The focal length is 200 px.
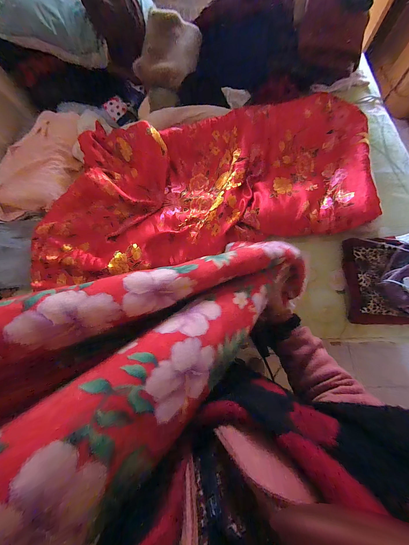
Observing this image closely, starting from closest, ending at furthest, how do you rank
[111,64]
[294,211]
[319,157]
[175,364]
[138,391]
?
[138,391]
[175,364]
[294,211]
[319,157]
[111,64]

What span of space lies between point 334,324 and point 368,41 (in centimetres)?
223.2

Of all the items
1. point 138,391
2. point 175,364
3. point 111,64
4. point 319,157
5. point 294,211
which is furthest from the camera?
point 111,64

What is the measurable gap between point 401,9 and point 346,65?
129.8 cm

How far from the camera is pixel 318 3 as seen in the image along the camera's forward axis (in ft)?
2.720

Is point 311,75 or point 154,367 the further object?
point 311,75

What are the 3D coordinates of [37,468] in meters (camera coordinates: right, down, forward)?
(-0.090, 0.106, 0.106)

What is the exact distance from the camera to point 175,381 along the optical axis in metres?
0.177

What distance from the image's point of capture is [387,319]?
0.717 m

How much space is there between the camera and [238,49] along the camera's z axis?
3.350ft

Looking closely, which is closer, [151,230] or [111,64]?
[151,230]

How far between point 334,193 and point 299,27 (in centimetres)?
80.2

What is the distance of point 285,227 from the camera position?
77.4cm

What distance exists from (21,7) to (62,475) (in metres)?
1.582

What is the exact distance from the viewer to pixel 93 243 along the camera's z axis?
2.658 feet

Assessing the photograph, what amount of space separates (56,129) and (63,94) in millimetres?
257

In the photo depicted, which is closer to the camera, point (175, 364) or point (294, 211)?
point (175, 364)

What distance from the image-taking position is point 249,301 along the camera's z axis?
0.295 metres

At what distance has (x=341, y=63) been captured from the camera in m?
0.986

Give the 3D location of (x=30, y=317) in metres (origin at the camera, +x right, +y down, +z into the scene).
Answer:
(-0.133, 0.034, 0.151)

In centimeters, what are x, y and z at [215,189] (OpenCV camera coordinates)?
(4.9, -38.3, 90.6)

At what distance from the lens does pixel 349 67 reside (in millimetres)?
1006

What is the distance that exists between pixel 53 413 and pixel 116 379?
39 mm
